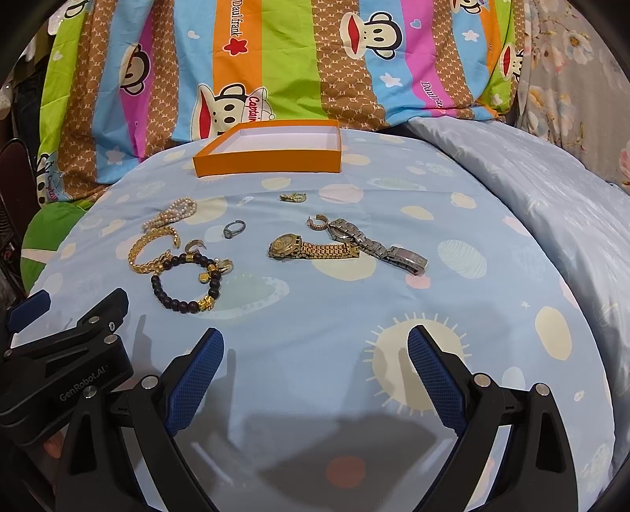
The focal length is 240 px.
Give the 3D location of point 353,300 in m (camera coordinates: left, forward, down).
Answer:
(-0.025, 0.160, 0.024)

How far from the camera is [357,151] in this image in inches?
14.47

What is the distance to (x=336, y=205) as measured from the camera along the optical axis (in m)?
0.24

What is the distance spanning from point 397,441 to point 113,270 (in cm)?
27.2

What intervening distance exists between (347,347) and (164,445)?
111 mm

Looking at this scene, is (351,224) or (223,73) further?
(223,73)

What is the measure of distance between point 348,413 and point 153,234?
0.24 meters

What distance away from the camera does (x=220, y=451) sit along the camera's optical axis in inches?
3.60

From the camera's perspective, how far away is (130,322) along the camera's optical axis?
0.14 m

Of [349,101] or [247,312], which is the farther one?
[349,101]

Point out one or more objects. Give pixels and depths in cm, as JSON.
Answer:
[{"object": "bed", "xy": [354, 315], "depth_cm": 15.2}]

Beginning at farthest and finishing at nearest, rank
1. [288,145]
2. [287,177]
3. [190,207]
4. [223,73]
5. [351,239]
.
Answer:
[223,73]
[288,145]
[287,177]
[190,207]
[351,239]

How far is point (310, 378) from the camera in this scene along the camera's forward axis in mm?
123

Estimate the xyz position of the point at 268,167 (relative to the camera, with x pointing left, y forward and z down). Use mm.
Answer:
(63, 300, -128)

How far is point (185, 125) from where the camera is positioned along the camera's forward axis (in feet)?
1.61

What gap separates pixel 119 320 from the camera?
0.10m

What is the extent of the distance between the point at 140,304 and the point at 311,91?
23.74 inches

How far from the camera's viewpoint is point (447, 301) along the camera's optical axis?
0.16 metres
